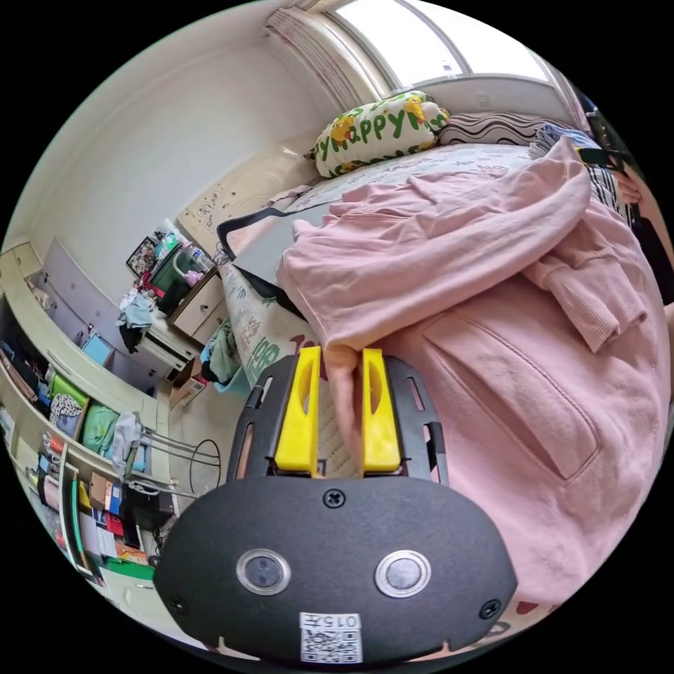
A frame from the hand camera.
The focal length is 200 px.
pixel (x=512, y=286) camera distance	7 inches.
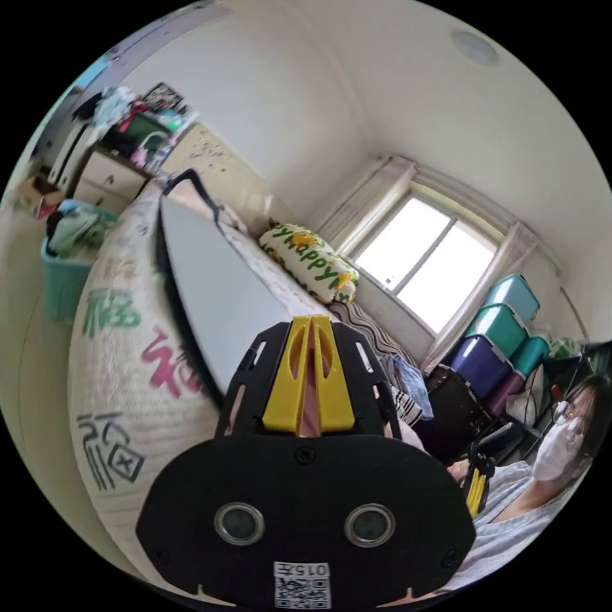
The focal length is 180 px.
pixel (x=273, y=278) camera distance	55 inches.
